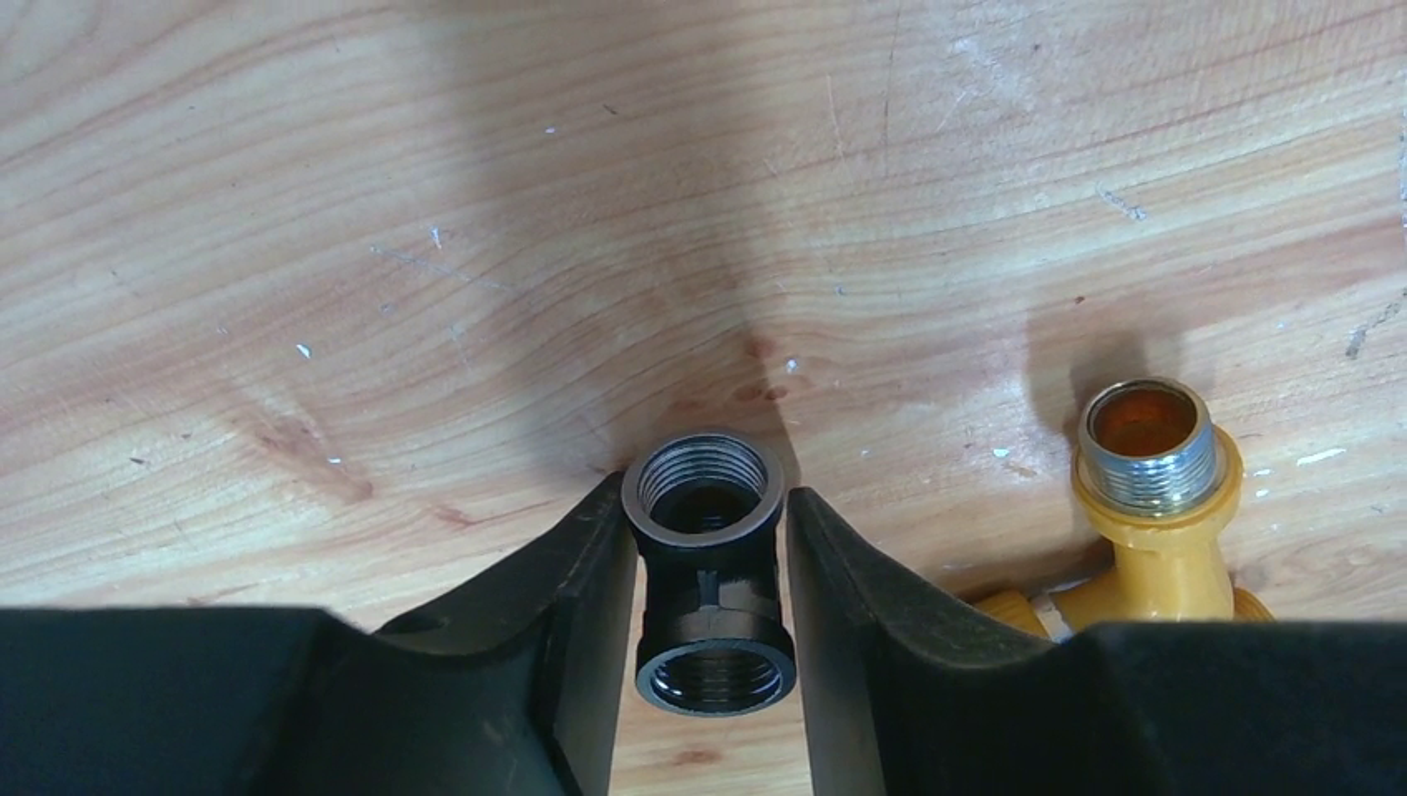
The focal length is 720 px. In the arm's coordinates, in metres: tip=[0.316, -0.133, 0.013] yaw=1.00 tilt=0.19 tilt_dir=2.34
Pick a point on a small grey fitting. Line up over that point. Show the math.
Small grey fitting: pixel (1150, 446)
Where the gripper would land: (712, 494)
Offset right in the image ≈ 0.075 m
Offset up in the image ≈ 0.026 m
Image right, in the arm's axes = (cos(yaw), sin(yaw)) = (cos(1.00), sin(1.00)) = (0.540, 0.841)
Image up, in the arm's axes = (-sin(yaw), cos(yaw)) = (-0.841, 0.540)
Move = offset right · image right + offset up · image up = 0.075 · (0.540, 0.841) + 0.026 · (-0.841, 0.540) = (0.019, 0.077) m
Goal = tip + move = (0.316, -0.133) + (0.019, 0.077) = (0.335, -0.056) m
Length of the move = √(0.019² + 0.077²) = 0.079 m
Lined up before the move (within 0.02 m)? 0.079 ≥ 0.02, so no
